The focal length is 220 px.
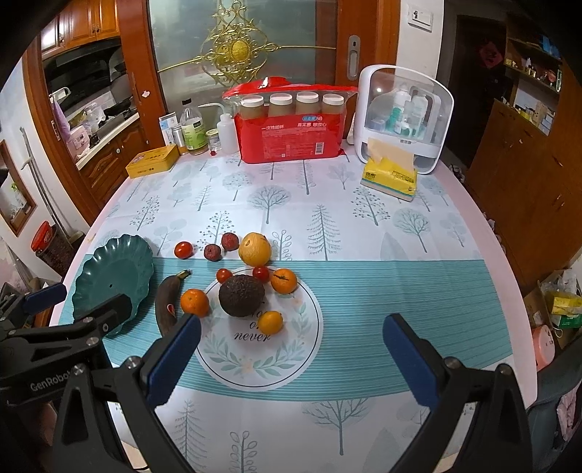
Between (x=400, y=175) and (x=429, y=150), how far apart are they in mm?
156

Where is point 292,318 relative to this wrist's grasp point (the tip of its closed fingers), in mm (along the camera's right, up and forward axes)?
(0, -64, 192)

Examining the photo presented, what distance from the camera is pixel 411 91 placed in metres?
0.440

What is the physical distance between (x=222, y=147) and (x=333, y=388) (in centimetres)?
68.6

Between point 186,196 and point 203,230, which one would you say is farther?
point 186,196

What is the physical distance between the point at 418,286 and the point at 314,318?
0.194m

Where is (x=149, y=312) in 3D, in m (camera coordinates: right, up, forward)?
(-0.248, -0.108, 0.319)

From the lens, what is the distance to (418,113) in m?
0.451

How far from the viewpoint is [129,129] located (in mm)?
1233

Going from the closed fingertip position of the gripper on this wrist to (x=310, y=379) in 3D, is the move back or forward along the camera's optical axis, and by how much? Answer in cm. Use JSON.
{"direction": "forward", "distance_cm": 13.5}

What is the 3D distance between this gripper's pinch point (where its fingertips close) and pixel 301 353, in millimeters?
192

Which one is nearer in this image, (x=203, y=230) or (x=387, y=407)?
(x=387, y=407)

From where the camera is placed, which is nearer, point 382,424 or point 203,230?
point 382,424

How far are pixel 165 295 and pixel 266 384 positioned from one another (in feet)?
0.676

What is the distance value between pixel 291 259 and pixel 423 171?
493 mm

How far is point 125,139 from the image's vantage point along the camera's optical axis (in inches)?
47.73

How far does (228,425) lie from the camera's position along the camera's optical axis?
0.221 metres

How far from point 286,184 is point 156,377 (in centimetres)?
50.0

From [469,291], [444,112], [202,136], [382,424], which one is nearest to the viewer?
[382,424]

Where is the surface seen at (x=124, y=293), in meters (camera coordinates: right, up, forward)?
(-0.320, -0.082, 0.333)

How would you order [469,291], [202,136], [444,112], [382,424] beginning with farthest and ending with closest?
[202,136] > [444,112] > [469,291] > [382,424]

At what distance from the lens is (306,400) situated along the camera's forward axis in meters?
0.246

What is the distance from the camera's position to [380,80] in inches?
16.06

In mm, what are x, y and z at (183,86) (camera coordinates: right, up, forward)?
(-371, 562, 542)

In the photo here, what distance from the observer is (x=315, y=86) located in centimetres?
43.0

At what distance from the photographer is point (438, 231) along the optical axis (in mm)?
419

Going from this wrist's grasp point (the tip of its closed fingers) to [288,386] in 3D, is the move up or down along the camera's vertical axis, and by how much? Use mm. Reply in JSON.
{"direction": "down", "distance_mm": 145}
